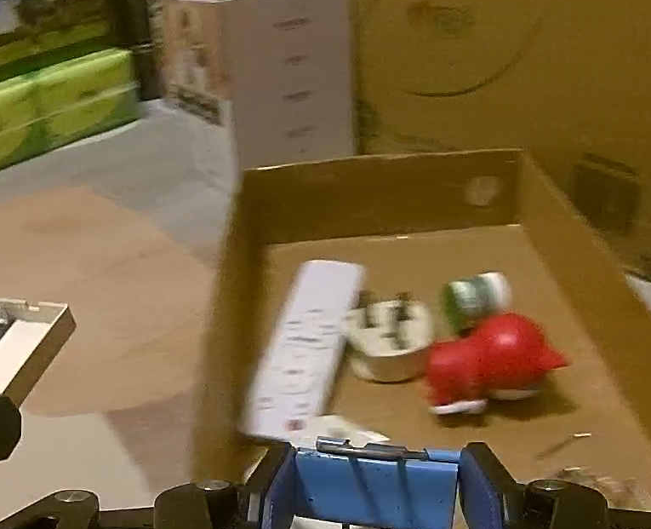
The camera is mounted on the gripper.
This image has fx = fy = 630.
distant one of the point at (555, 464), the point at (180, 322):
the point at (180, 322)
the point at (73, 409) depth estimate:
348 mm
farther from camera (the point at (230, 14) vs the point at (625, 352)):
the point at (230, 14)
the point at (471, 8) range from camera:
443 mm
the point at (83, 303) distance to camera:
441 mm
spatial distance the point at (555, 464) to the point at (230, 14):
406 mm
